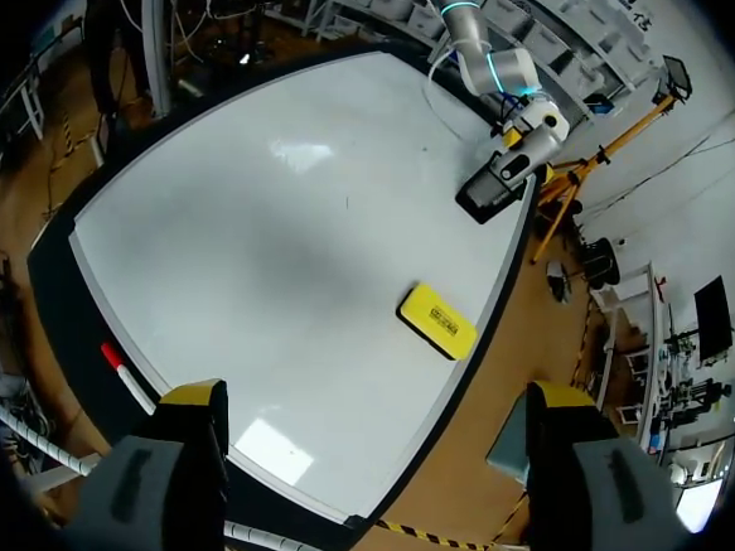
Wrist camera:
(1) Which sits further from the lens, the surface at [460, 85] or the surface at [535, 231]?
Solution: The surface at [535, 231].
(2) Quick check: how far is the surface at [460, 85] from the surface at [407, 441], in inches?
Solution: About 37.3 inches.
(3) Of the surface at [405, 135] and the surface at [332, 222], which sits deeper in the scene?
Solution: The surface at [405, 135].
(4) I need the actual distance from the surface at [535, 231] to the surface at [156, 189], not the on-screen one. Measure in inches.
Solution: About 88.2 inches.
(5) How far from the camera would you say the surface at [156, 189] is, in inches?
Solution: About 10.9 inches.
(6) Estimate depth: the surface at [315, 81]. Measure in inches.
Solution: About 17.4 inches.
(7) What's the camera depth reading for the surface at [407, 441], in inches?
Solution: About 11.0 inches.
